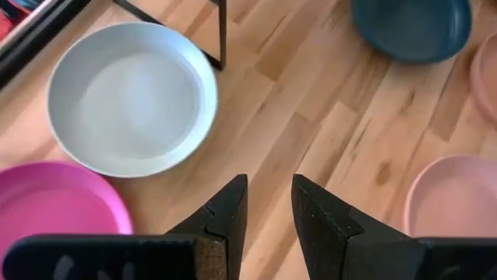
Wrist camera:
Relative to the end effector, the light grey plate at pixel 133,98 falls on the left.
